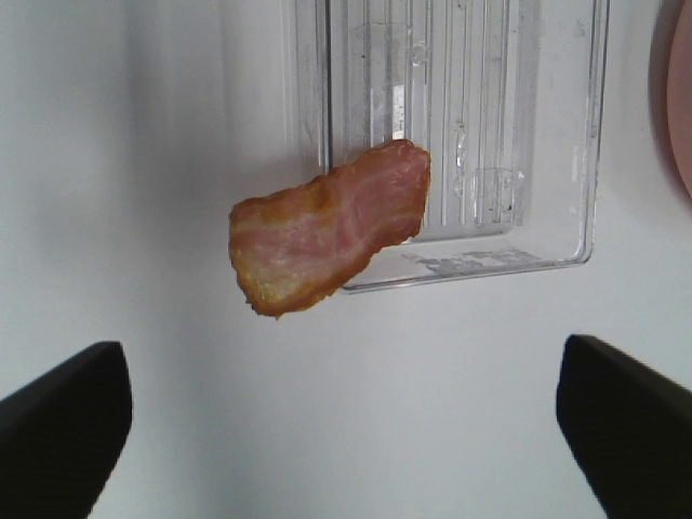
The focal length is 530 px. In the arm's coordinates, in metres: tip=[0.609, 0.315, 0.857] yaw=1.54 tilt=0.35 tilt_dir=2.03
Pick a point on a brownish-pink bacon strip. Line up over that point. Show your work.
Brownish-pink bacon strip: pixel (329, 226)
Spot straight below the gripper: (282, 292)
Offset right in the image ≈ 0.019 m
Offset up in the image ≈ 0.021 m
Image right, in the arm's axes = (cos(yaw), sin(yaw)) = (cos(1.54), sin(1.54)) = (0.031, 1.000)
Image up, in the arm's axes = (-sin(yaw), cos(yaw)) = (-1.000, 0.031)
Move = offset right × image right + offset up × image up = 0.019 × (0.031, 1.000) + 0.021 × (-1.000, 0.031) = (-0.020, 0.020) m
Target = tip + move = (0.609, 0.315) + (-0.020, 0.020) = (0.589, 0.335) m
Distance to move = √((-0.020)² + 0.020²) = 0.028 m
Lined up already (within 0.02 m)? 0.028 ≥ 0.02, so no
